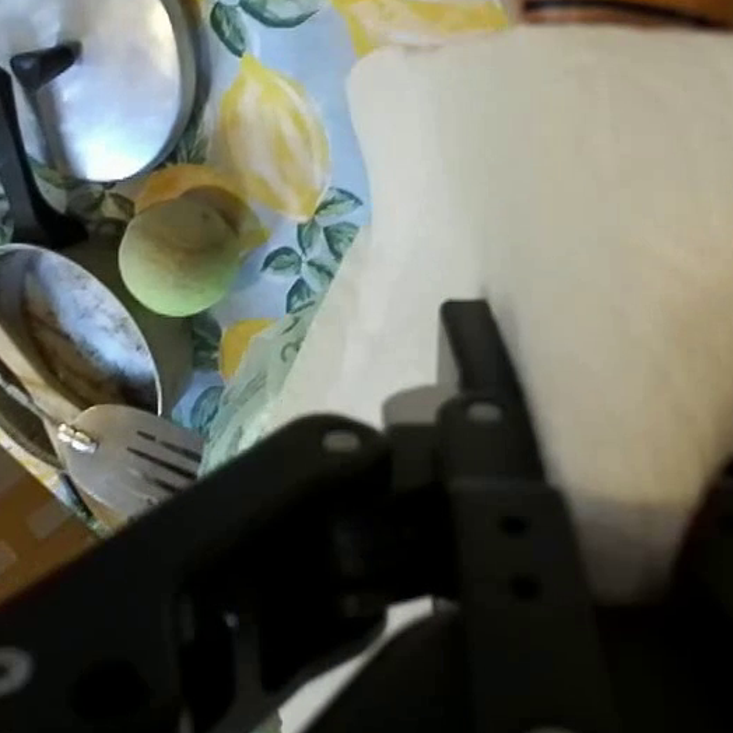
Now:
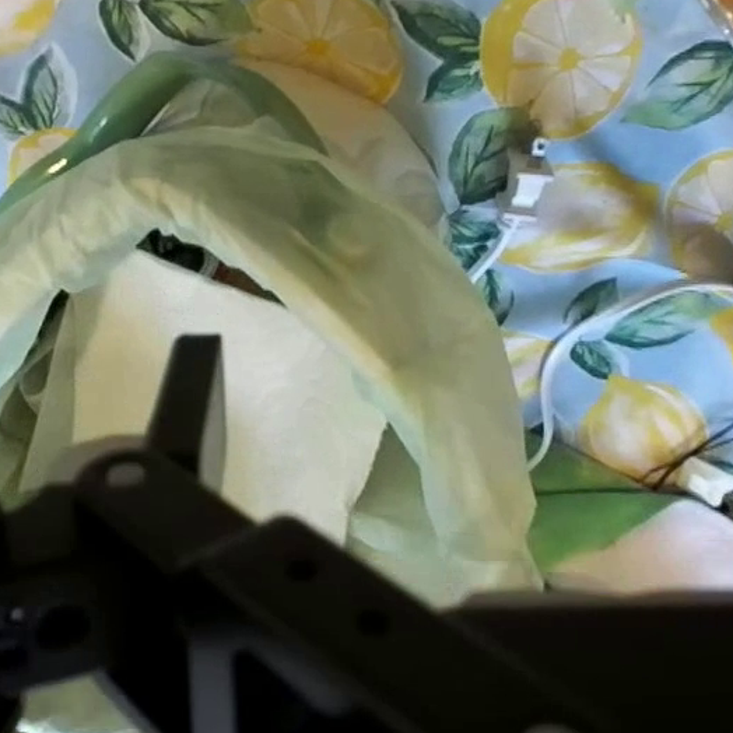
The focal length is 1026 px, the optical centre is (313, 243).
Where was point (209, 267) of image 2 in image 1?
hidden
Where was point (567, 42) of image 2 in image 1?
out of view
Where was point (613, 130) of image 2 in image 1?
out of view
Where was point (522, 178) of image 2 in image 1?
out of view
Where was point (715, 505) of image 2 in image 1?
out of view
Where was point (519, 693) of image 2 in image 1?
on the gripper
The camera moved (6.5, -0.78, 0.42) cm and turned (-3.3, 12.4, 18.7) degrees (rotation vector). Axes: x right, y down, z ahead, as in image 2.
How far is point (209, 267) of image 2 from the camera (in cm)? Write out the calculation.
In image 1: hidden, so can't triangulate
Depth: about 42.2 cm
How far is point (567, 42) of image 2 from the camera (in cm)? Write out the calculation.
In image 1: out of view, so can't triangulate
Depth: about 47.2 cm
